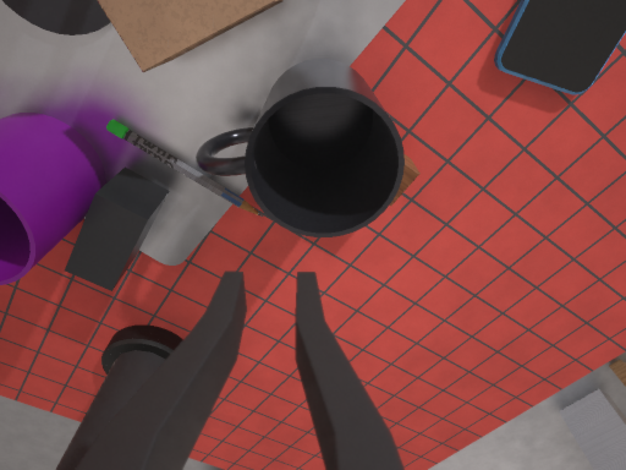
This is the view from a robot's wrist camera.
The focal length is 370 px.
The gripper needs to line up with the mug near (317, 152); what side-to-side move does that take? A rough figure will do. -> right 2 centimetres
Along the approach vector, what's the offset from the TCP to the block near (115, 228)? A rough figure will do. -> 15 centimetres
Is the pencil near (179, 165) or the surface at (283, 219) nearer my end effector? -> the surface at (283, 219)
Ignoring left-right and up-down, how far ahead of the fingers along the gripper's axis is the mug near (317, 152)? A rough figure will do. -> 19 centimetres
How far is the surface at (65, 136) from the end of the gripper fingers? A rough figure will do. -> 24 centimetres
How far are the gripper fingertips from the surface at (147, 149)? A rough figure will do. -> 22 centimetres
